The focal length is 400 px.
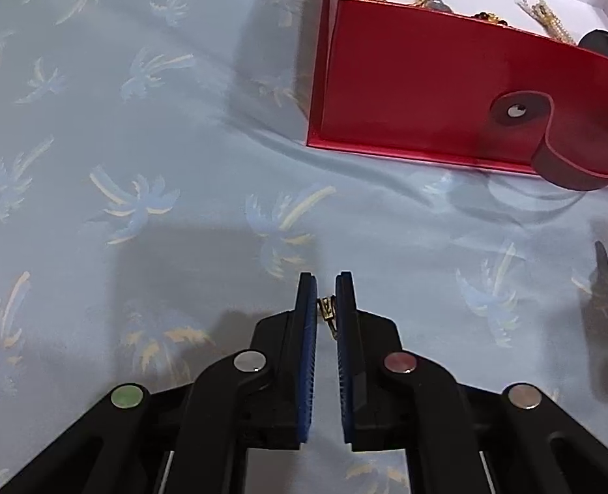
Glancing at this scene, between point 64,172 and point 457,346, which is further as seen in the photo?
point 64,172

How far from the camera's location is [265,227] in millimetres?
188

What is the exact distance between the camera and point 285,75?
22.8 cm

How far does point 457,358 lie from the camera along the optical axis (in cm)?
16.8

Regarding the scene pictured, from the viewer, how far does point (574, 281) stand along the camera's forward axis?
7.27 inches

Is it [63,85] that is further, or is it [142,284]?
[63,85]

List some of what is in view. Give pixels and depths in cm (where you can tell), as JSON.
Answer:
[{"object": "small gold earring", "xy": [328, 310]}, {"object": "red box", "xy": [454, 109], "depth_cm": 17.5}]

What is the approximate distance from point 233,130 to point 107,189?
0.247 feet

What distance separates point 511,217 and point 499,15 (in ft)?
0.654

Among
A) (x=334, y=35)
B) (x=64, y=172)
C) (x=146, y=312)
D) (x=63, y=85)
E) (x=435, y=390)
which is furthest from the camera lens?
(x=63, y=85)

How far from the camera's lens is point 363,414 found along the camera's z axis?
0.070 metres

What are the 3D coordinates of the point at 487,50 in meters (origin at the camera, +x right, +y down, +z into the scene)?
(0.076, -0.079, 0.138)

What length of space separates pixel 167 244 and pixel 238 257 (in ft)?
0.113

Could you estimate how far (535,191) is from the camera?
204mm

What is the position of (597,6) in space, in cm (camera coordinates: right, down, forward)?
(33.2, -25.4, 29.7)

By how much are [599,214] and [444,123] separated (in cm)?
12.5

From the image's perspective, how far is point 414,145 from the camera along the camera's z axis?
0.673ft

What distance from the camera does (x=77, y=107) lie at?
8.22 inches
